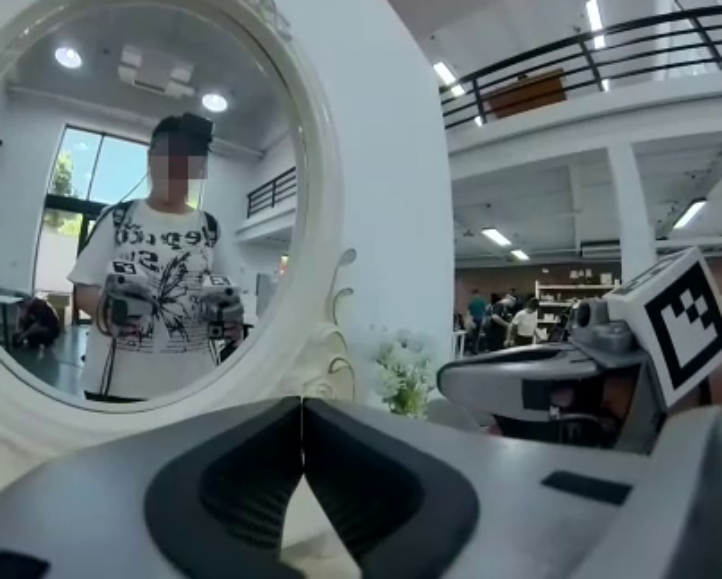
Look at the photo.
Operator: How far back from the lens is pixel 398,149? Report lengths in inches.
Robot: 25
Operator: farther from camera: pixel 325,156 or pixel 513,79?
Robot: pixel 513,79
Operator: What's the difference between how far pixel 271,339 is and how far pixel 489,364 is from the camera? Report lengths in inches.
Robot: 5
